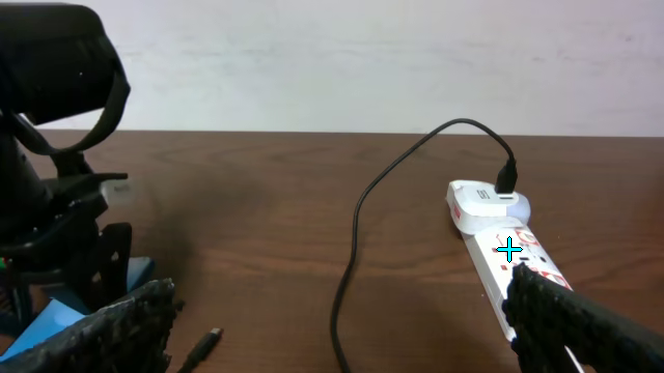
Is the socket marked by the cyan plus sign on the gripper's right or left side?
right
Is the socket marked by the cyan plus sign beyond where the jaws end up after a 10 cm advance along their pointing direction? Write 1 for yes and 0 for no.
1
